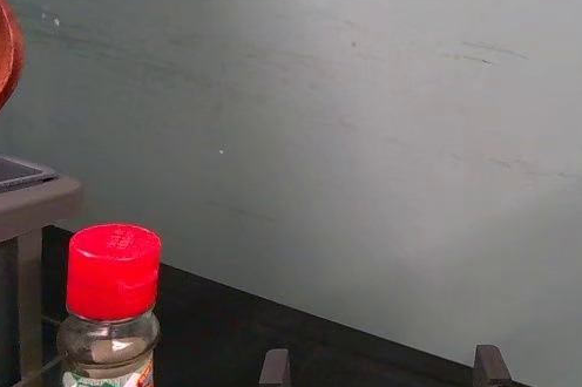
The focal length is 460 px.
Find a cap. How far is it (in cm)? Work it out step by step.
Location: (114, 258)
Endpoints: (113, 224), (113, 319)
Span in pixels = 319 − 224 = 95 px
Real span ≈ 3.4 cm
Distance from the camera = focal length × real span ÷ span in pixels = 460 × 3.4 ÷ 95 = 16.5 cm
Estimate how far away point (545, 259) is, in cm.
66.4
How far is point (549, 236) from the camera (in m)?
0.655
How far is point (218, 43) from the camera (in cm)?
69.4
